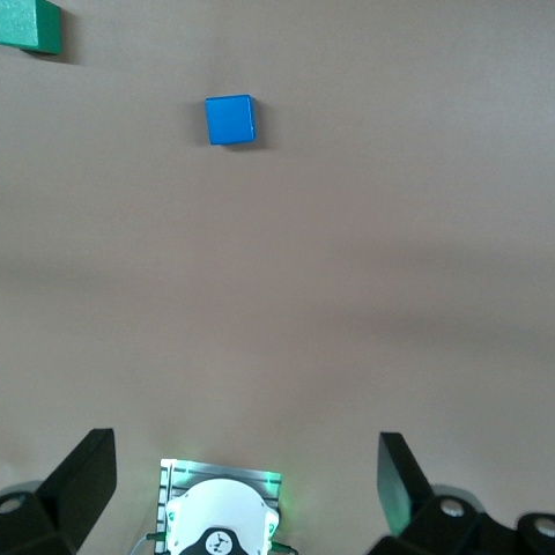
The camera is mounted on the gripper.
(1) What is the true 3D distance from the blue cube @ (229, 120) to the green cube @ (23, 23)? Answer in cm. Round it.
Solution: about 23 cm
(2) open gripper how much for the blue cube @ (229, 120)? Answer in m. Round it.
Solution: about 0.05 m
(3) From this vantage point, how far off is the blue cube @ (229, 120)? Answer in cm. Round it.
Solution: about 49 cm
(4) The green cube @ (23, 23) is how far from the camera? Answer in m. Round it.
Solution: about 0.46 m
